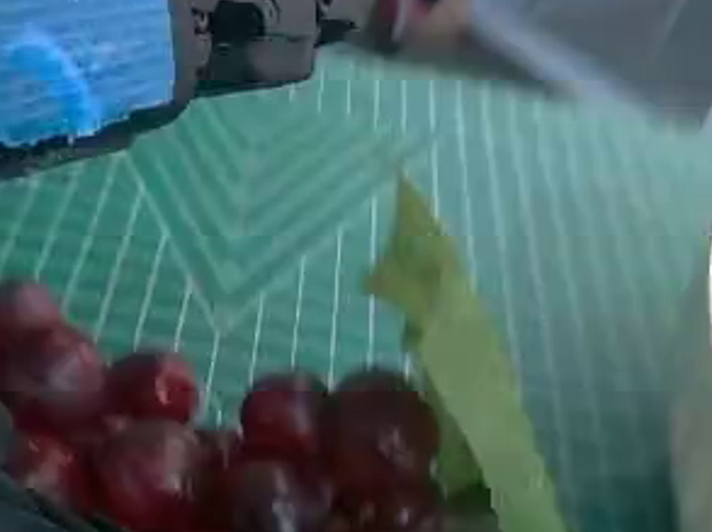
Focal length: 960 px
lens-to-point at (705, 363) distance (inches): 8.5
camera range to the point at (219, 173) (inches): 12.8
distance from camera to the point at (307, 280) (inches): 11.7
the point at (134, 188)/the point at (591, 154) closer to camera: point at (134, 188)
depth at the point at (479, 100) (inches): 16.1
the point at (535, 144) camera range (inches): 15.5
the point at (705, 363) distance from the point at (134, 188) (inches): 7.0
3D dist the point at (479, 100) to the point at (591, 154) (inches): 1.9
